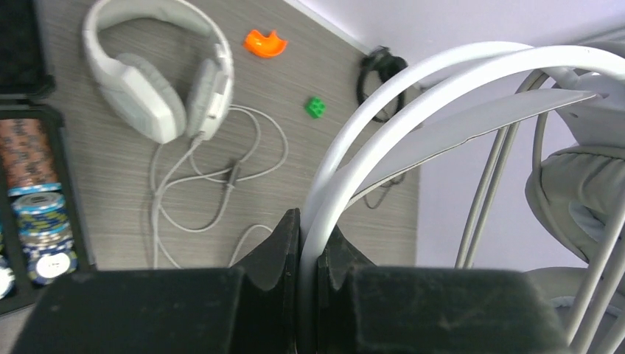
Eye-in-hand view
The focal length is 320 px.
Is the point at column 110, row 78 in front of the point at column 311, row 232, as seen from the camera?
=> no
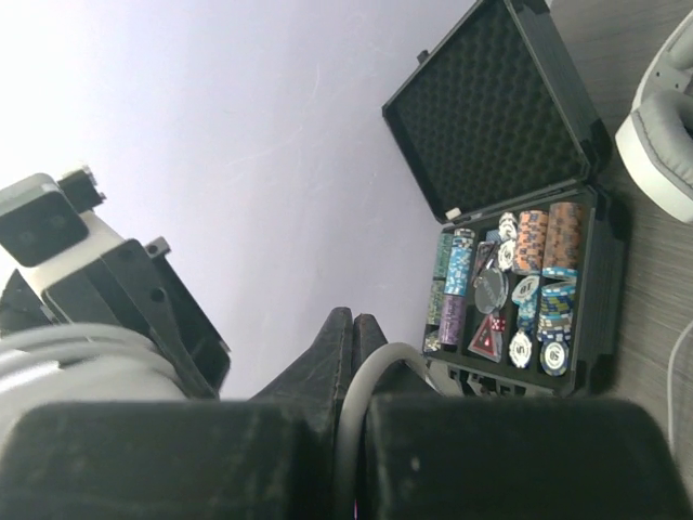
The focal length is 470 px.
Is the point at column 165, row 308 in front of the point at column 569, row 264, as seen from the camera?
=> yes
